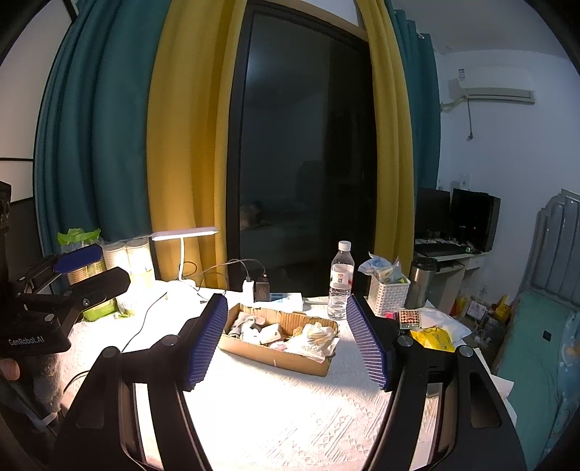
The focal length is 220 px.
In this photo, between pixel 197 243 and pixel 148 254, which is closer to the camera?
pixel 148 254

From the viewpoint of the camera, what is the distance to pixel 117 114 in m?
0.52

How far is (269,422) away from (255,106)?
3.578 feet

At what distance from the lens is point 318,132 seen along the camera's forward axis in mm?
1024

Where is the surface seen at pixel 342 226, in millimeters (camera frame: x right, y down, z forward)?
(299, -59, 1187)

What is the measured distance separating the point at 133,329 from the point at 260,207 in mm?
739

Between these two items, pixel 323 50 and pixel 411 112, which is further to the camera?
pixel 411 112

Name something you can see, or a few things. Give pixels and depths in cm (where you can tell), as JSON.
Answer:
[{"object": "charger block", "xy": [262, 288], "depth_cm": 62.9}, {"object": "water bottle", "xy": [341, 281]}, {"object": "desk lamp", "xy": [185, 233], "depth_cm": 44.9}, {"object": "white basket", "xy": [388, 295], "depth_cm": 57.0}, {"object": "cardboard tray", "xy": [279, 341]}, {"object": "yellow bag", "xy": [433, 339], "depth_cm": 40.2}]

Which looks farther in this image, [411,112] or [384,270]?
[411,112]

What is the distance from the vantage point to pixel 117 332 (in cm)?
42.8

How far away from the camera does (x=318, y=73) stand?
93.9 centimetres

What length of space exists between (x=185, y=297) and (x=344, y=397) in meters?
0.50

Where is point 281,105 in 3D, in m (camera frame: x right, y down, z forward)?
(-0.027, -0.620, 0.923)

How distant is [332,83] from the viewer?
98.1cm

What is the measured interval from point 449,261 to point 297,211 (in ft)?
3.89

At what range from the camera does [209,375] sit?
0.38 m

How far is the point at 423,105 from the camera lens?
123.6cm

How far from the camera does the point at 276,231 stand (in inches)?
42.36
